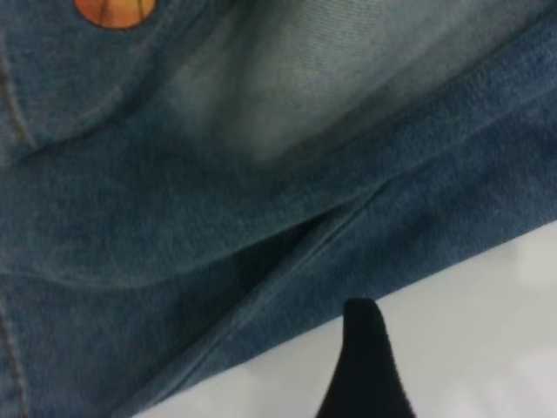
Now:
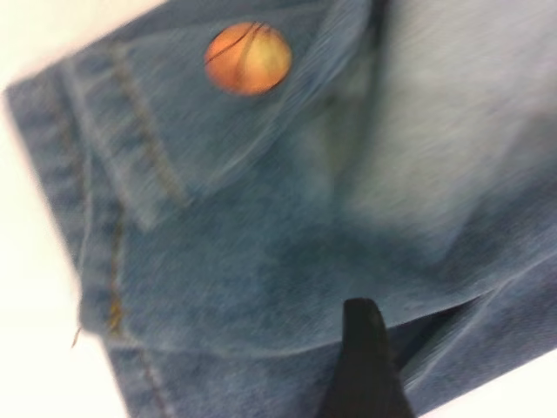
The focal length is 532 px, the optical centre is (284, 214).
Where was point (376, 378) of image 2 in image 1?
on the gripper
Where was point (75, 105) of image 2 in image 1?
out of view
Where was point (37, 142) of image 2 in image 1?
out of view
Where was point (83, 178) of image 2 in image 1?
out of view
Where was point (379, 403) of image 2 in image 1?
on the gripper
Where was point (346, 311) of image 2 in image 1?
on the gripper
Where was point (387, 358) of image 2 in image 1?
on the gripper
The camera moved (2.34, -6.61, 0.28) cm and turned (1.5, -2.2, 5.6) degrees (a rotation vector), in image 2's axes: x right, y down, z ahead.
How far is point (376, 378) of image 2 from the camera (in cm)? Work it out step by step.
In image 1: it moves with the camera, so can't triangulate
Depth by eye ≈ 9.2 cm
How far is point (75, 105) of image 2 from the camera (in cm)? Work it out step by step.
In image 1: out of view, so can't triangulate
Depth by eye ≈ 19.2 cm
